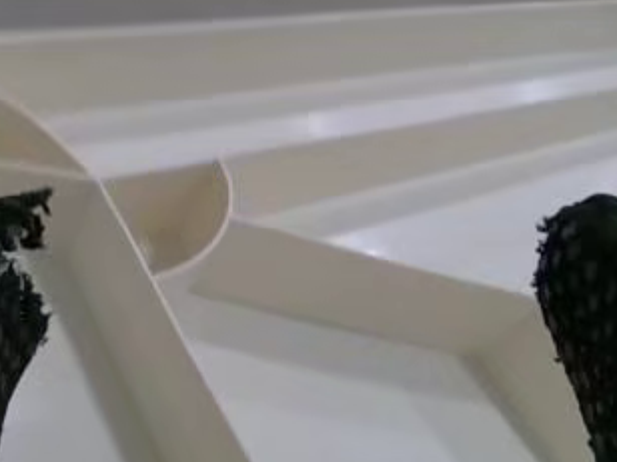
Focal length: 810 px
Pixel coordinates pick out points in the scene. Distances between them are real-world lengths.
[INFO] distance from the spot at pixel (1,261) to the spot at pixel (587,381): 6.7 cm
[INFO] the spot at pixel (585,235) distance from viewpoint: 9.8 cm
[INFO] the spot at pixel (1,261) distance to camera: 8.8 cm
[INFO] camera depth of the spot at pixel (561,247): 10.3 cm
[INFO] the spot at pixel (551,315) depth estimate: 10.5 cm
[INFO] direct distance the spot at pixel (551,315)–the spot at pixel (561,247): 0.9 cm
